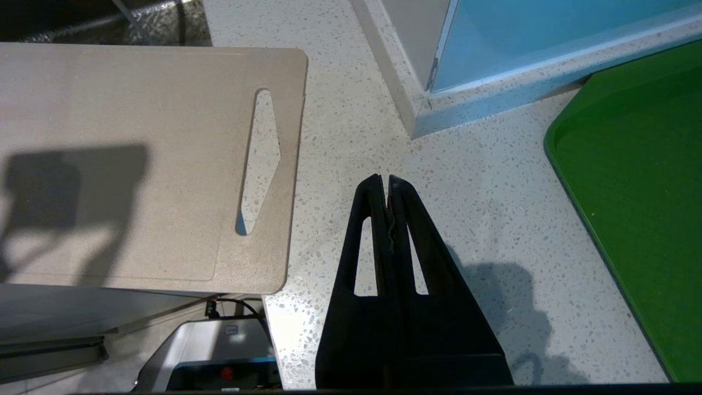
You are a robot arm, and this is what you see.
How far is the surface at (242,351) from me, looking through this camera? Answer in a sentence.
The estimated depth of the surface at (242,351) from the camera is 0.983 metres.
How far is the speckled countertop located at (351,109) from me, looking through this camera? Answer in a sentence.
The estimated depth of the speckled countertop located at (351,109) from the camera is 0.364 metres.
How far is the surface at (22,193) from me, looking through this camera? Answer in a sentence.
The estimated depth of the surface at (22,193) from the camera is 0.332 metres.
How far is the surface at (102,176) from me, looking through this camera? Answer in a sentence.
The estimated depth of the surface at (102,176) from the camera is 0.337 metres.
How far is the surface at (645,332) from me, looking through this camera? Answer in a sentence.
The estimated depth of the surface at (645,332) from the camera is 0.288 metres.
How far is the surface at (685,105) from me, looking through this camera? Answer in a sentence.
The estimated depth of the surface at (685,105) from the camera is 0.357 metres.
